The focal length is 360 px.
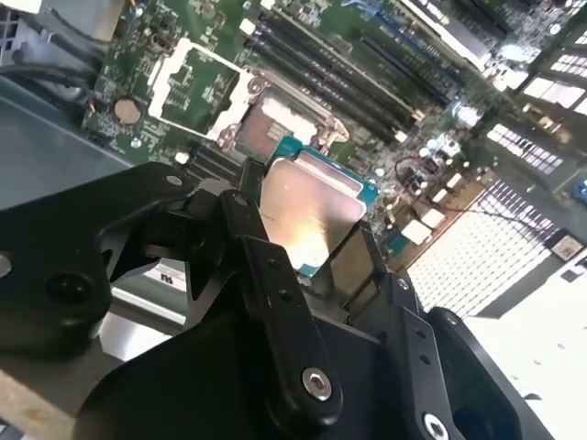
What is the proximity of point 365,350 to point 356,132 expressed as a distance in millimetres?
249

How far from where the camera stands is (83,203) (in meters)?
0.080

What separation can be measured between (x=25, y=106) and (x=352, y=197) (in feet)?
0.971

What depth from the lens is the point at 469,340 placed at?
0.102 m

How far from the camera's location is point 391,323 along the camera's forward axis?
0.095 metres

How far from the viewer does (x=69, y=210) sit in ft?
0.250

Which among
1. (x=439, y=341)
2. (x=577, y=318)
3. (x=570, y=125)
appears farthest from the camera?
(x=577, y=318)

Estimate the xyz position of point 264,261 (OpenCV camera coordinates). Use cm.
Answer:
(-0.7, 1.0, 8.5)

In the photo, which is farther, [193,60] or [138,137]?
[138,137]

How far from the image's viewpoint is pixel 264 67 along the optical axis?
28.0cm

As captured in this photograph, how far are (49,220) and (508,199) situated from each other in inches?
11.50

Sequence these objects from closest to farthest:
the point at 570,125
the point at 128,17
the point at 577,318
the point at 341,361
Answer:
the point at 341,361, the point at 570,125, the point at 128,17, the point at 577,318

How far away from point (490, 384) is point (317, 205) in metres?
0.080

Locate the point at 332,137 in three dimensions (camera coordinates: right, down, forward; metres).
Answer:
(0.034, -0.069, 0.307)

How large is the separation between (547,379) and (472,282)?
409mm

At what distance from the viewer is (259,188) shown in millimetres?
128

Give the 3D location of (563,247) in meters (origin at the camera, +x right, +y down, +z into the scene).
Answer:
(0.156, 0.016, 0.206)

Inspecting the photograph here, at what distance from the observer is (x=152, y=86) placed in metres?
0.254

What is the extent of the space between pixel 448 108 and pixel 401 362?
0.893 feet

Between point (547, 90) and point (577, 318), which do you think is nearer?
point (547, 90)

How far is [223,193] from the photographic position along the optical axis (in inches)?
4.37

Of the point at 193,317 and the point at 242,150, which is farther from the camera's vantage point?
the point at 242,150

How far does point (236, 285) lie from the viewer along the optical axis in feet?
0.280
